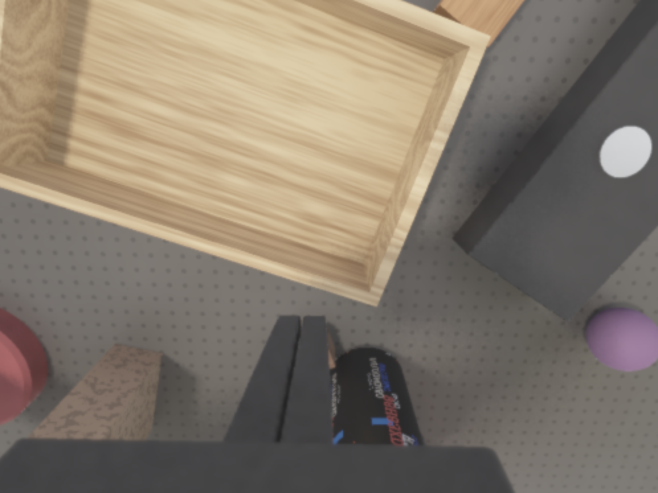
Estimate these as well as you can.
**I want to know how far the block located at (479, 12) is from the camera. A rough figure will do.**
211 mm

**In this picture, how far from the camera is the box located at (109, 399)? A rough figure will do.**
239 mm

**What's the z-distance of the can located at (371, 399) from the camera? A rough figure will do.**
231 mm

